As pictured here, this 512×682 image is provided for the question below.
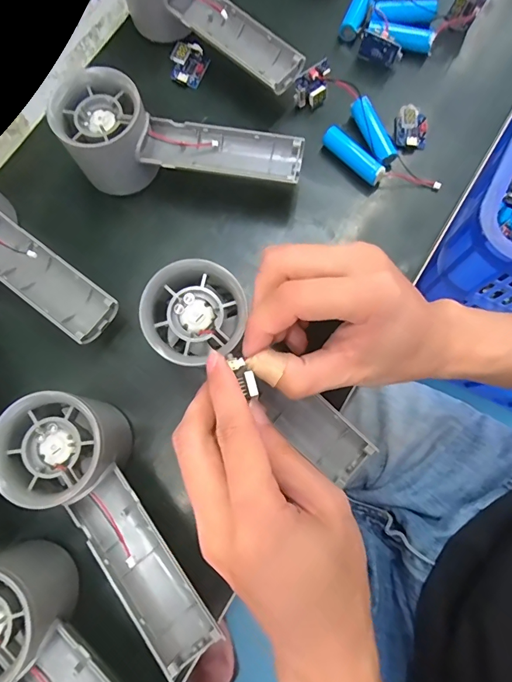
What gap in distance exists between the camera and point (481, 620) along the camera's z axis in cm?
28.9

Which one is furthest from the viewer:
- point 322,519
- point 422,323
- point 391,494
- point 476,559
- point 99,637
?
point 391,494

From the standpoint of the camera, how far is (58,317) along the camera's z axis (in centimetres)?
25.3

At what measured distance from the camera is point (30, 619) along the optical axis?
19.0 centimetres

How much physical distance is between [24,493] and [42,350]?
111mm

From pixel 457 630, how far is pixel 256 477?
0.825 ft

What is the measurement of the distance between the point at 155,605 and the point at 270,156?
0.281m

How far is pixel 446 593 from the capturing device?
31.7cm

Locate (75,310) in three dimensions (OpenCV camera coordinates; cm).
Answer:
(-11.6, -2.0, 25.7)

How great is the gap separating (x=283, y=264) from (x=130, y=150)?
0.487ft

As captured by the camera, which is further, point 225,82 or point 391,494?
point 391,494

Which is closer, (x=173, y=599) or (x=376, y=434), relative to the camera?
(x=173, y=599)

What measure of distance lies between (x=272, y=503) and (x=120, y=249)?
0.214 metres

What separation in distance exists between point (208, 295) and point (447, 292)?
393mm

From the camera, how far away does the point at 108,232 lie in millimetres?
292

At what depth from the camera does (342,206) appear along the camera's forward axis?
0.290m

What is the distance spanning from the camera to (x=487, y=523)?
1.087 feet

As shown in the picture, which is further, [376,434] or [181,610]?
[376,434]

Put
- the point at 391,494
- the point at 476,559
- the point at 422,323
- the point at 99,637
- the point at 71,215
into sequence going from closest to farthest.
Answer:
the point at 422,323, the point at 99,637, the point at 71,215, the point at 476,559, the point at 391,494

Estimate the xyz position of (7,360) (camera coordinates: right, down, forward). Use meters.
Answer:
(-0.172, 0.014, 0.276)

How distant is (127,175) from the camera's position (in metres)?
0.275

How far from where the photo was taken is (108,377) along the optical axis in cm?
28.6

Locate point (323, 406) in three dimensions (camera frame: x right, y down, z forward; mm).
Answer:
(41, 39, 242)
